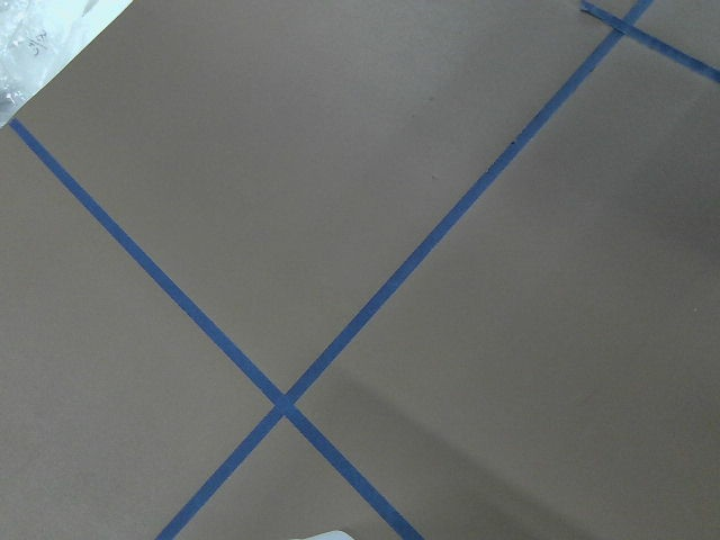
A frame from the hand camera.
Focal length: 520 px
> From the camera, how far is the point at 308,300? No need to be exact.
The depth is 40 cm.
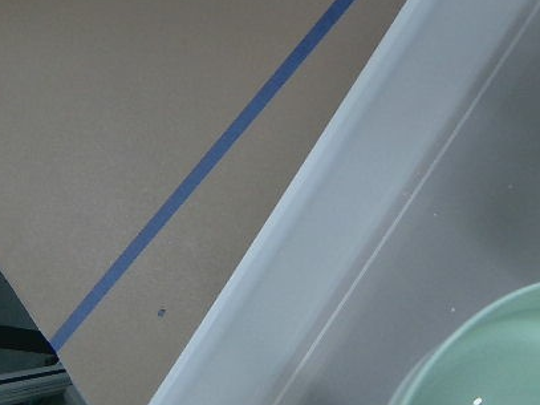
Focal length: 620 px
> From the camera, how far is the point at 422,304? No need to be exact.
The depth is 31 cm.
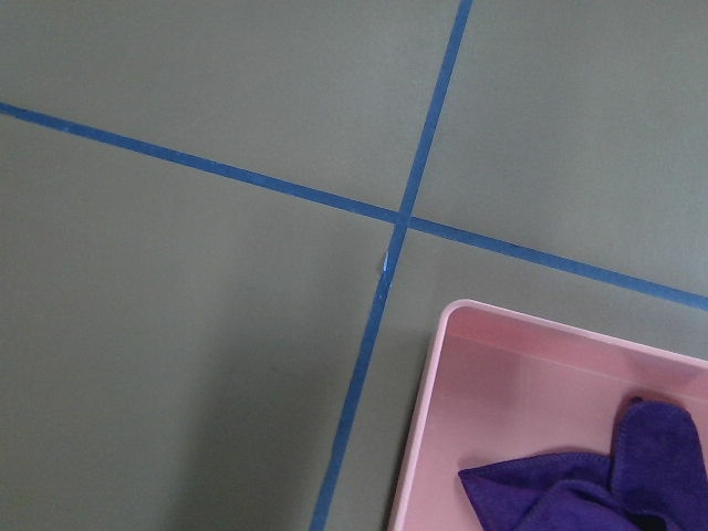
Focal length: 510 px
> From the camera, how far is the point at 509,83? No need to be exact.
The depth is 44 cm.
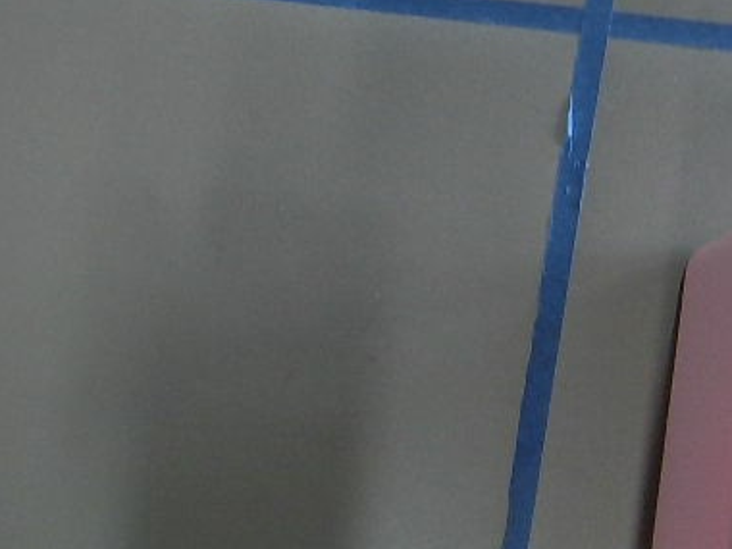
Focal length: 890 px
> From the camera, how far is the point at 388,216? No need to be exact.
The depth is 35 cm.
